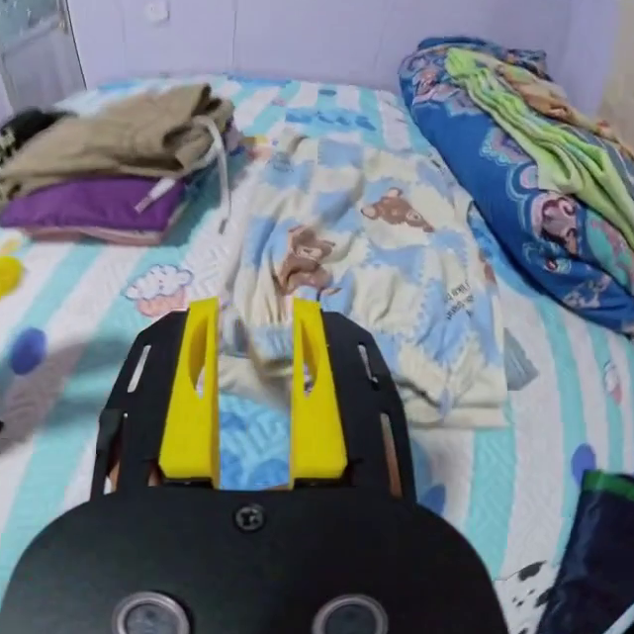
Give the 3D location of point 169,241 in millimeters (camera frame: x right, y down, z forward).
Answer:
(-188, -98, 316)

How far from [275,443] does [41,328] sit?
30.4cm

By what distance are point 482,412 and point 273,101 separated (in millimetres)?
883

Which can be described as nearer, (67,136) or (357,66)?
(67,136)

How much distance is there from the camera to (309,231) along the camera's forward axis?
245mm

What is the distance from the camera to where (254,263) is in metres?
0.220

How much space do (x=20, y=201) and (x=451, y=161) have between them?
83.3 cm

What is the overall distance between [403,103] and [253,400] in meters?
1.071

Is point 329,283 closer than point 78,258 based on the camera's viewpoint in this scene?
Yes

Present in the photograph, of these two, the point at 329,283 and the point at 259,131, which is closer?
the point at 329,283

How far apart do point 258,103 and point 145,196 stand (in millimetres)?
597

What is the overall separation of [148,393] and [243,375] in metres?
0.159

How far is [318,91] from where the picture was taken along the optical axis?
30.25 inches

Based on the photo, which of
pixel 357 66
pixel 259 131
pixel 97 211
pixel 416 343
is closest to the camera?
pixel 416 343

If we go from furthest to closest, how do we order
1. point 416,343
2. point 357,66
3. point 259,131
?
point 357,66, point 259,131, point 416,343

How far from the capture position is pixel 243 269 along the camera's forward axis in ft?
0.725

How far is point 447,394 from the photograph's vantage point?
0.202 meters

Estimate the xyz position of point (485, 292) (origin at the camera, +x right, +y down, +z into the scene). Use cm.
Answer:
(17.6, -2.3, 26.7)

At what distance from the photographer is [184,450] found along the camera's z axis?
5.9 cm

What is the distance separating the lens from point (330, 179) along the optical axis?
0.312 metres

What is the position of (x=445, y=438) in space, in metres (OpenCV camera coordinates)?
(0.130, 0.117, 0.250)

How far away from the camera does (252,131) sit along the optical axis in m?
0.533

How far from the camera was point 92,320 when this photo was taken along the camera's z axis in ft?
0.799
